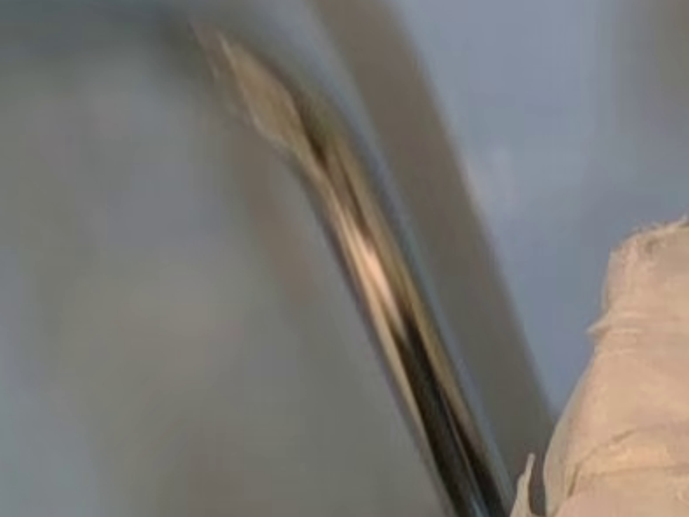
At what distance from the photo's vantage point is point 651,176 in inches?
15.04

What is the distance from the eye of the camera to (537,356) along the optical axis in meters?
0.416

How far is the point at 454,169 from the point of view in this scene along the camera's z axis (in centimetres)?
38.9

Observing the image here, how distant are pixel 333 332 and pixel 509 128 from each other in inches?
3.93

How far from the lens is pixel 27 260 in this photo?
1.390 ft

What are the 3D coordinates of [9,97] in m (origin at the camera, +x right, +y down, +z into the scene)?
(-0.101, -0.050, 0.397)

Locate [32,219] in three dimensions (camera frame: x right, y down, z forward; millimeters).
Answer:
(-99, -12, 417)

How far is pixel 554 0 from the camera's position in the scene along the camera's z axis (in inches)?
14.20

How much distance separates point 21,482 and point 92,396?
49 mm

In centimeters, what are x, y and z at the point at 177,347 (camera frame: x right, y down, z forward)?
(-5.6, 3.2, 43.2)

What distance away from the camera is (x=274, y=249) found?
1.347 ft

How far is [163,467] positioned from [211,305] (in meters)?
0.073

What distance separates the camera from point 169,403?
443 mm

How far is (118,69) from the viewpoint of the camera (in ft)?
1.278

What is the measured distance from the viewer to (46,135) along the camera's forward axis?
40.2cm
